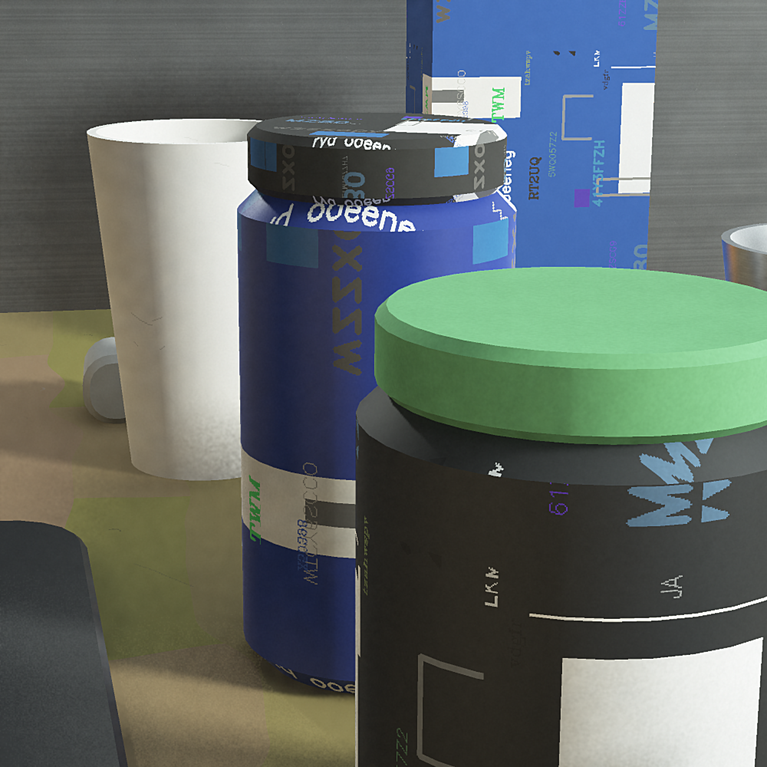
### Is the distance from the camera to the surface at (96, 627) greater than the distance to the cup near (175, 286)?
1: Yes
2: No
2

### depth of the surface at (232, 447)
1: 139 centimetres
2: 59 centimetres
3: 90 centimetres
2

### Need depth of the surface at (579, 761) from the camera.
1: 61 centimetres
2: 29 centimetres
2

